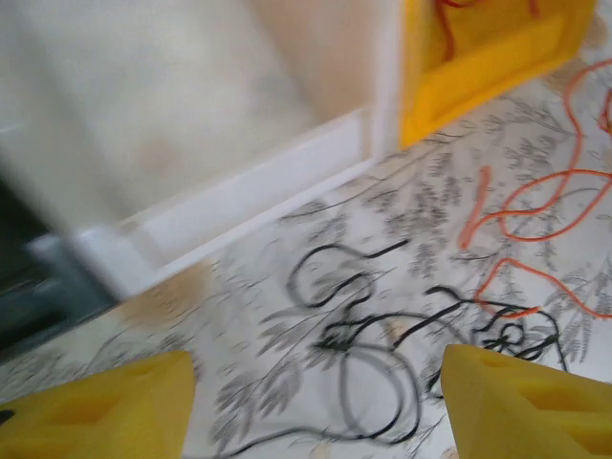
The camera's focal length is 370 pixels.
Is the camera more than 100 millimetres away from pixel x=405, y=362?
yep

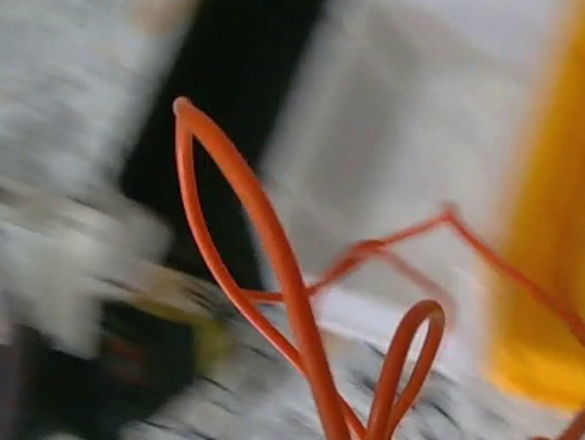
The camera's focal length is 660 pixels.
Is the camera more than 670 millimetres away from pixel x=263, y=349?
nope

